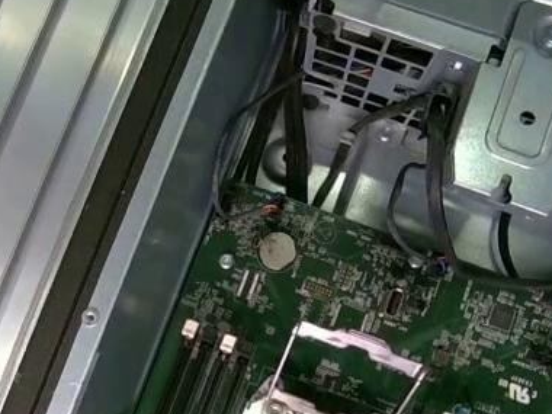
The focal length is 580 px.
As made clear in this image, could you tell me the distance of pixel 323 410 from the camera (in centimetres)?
29.1

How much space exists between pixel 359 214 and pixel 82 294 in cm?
20.1

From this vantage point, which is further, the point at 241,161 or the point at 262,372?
the point at 241,161

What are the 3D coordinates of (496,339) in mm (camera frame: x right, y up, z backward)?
(115, -69, -301)

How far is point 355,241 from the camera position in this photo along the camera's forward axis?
1.020 feet

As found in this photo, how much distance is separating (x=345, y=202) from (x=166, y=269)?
0.117 metres

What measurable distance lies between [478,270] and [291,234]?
0.099 m

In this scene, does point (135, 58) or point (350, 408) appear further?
point (135, 58)

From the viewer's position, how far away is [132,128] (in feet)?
0.546

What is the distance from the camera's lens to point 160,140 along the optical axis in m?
0.166

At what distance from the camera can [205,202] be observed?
0.297 m

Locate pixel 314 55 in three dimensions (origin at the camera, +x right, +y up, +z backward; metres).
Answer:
(0.019, 0.074, -0.293)

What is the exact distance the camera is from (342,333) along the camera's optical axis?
24.8 cm

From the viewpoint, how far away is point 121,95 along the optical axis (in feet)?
1.165

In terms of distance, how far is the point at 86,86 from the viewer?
0.356m

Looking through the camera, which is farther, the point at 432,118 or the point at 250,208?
the point at 250,208

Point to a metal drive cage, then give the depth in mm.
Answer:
(539, 83), 242 mm

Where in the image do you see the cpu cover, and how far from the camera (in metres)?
(345, 343), 0.254 metres

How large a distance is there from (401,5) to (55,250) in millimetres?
229
